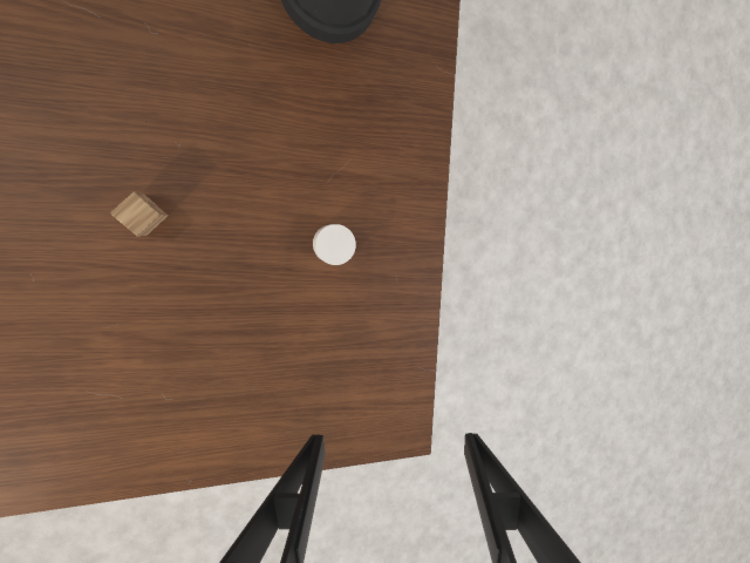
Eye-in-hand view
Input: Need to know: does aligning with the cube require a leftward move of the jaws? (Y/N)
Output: Y.
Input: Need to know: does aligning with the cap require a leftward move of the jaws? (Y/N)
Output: Y.
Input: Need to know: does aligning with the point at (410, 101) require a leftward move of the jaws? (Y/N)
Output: N.
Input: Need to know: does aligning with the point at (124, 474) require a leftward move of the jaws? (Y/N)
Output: Y.
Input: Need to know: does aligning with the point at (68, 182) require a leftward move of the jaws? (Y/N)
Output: Y.
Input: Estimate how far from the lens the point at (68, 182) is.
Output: That's 29 centimetres.
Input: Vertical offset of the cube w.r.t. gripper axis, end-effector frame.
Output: Jog 5 centimetres up.
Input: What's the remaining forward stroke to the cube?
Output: 17 centimetres from the fingertips.
